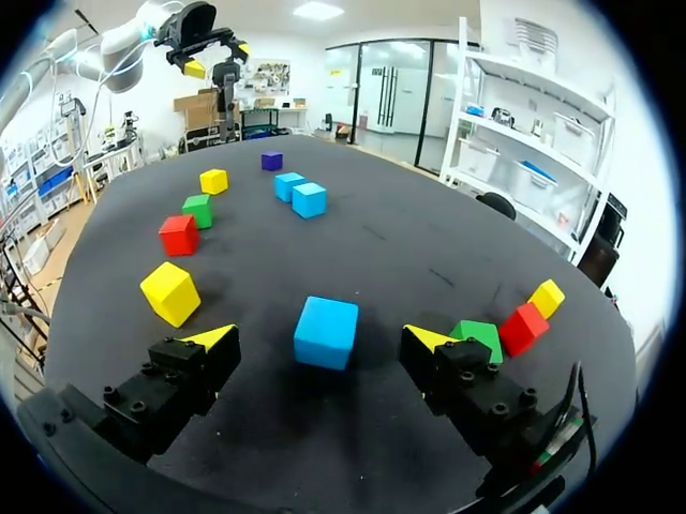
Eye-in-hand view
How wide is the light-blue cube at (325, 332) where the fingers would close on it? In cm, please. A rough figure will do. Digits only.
3
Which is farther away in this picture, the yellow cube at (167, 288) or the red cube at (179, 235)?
red cube
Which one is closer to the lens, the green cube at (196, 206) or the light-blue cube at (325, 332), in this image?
light-blue cube
